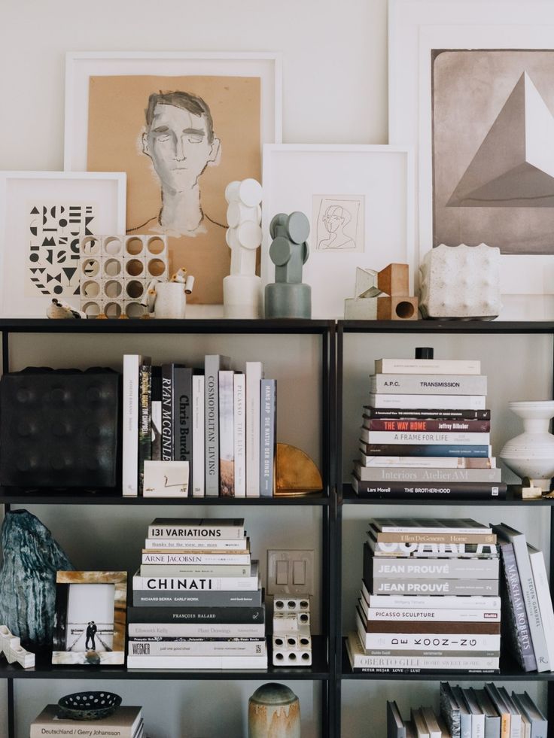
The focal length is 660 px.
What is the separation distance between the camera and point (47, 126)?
1762 millimetres

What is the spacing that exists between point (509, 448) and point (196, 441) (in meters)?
0.76

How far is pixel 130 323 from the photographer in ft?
4.93

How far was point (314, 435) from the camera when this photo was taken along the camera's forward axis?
5.86 feet

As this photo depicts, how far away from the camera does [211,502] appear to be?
150cm

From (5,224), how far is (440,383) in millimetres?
1191

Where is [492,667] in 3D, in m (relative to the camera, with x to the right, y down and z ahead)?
(0.49, 0.68, 1.52)

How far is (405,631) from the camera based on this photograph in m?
1.53

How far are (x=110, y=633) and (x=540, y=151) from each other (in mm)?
1626

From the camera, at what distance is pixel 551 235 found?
5.73 feet

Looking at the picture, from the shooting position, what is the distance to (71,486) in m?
1.54

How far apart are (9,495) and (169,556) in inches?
15.5

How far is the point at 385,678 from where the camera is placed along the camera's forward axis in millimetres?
1492

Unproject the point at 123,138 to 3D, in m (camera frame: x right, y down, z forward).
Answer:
(-0.40, -0.61, 1.75)

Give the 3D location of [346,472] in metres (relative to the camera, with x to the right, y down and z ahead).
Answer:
(0.19, 0.28, 1.79)

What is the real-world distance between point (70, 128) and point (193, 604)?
1243 millimetres

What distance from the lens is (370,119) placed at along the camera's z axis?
1.76m

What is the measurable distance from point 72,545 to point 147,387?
22.1 inches
